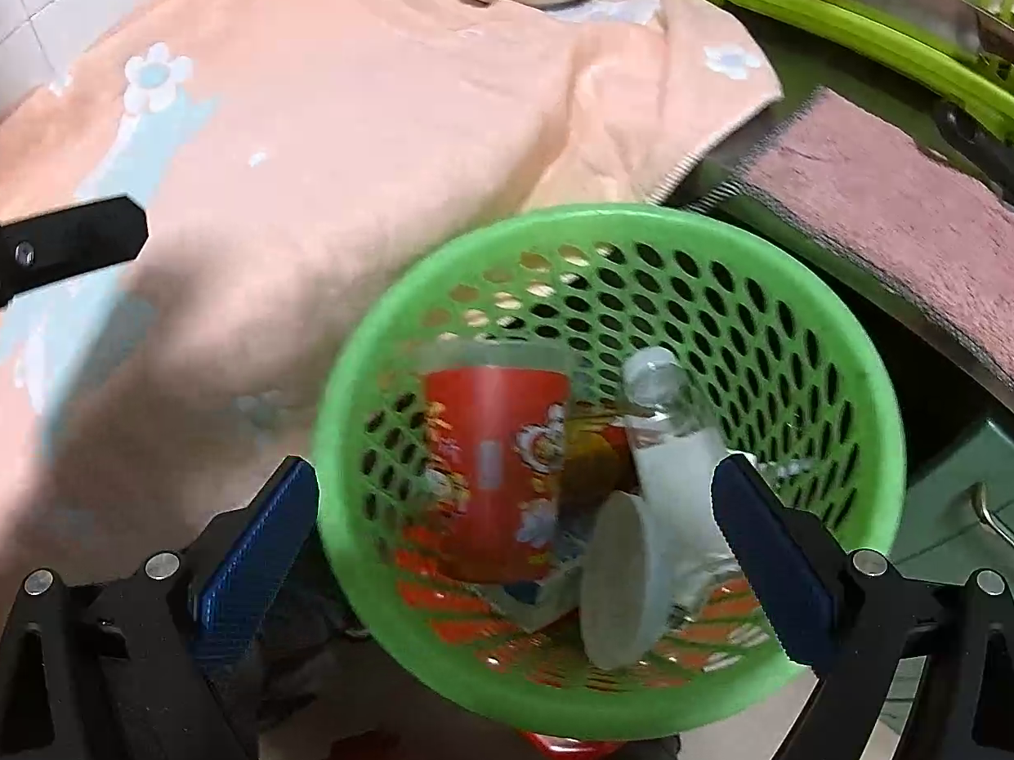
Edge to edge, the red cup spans 6.4 cm.
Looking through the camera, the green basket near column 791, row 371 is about 25.4 cm away.
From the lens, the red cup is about 22.7 cm away.
